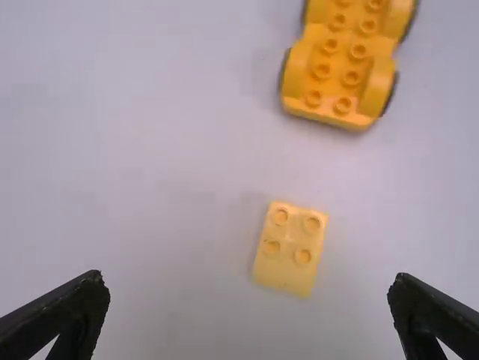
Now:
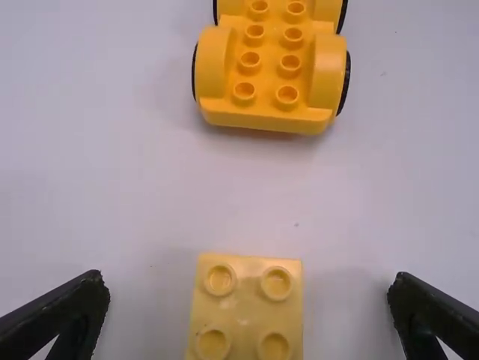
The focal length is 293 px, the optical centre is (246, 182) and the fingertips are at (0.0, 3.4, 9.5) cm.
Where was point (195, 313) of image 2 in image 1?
[265, 230]
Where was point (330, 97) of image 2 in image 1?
[374, 108]
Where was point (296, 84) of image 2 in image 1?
[352, 95]
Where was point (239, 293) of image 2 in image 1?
[290, 225]
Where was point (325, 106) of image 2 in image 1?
[369, 114]
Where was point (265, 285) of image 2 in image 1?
[305, 224]
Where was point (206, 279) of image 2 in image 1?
[274, 214]
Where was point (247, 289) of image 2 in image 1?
[295, 224]
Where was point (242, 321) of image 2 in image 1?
[290, 239]
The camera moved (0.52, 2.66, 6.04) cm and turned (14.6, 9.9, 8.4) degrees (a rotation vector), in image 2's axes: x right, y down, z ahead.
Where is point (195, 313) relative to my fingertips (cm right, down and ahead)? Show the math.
Same point in image 1: (265, 230)
Lens distortion: small
Without the rotation = (265, 230) rotated by (-14.6, -9.9, -8.4) degrees = (227, 312)
Parallax in x = 227 - 195 = 32 px
Pixels from centre = 227 - 246 = -19 px
Depth = (focal length * move right - pixels from centre * move ahead) / parallax = (293 * 0.52 - (-19) * 6.04) / 32 = (152.36 - (-114.76)) / 32 = 267.12 / 32 = 8.3 cm
Right of the camera = (x - centre x) * depth / focal length = (195 - 246) * 8.3 / 293 = -1.4 cm
Down from the camera = (y - centre y) * depth / focal length = (313 - 182) * 8.3 / 293 = 3.7 cm
From the fingertips = (right, down, depth) - fingertips = (-1.4, 3.7, 8.3) - (0.0, 3.4, 9.5) = (-1.4, 0.3, -1.2) cm
Between the fingers? yes
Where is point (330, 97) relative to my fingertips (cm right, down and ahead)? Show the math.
Same point in image 1: (374, 108)
Lens distortion: small
Without the rotation = (374, 108) rotated by (-14.6, -9.9, -8.4) degrees = (308, 173)
Parallax in y = 173 - 97 = 76 px
Pixels from centre = 173 - 182 = -9 px
Depth = (focal length * move down - pixels from centre * move ahead) / parallax = (293 * 2.66 - (-9) * 6.04) / 76 = (779.38 - (-54.36)) / 76 = 833.74 / 76 = 11.0 cm
Right of the camera = (x - centre x) * depth / focal length = (330 - 246) * 11.0 / 293 = 3.2 cm
Down from the camera = (y - centre y) * depth / focal length = (97 - 182) * 11.0 / 293 = -3.2 cm
From the fingertips = (right, down, depth) - fingertips = (3.2, -3.2, 11.0) - (0.0, 3.4, 9.5) = (3.2, -6.6, 1.5) cm
Between the fingers? no
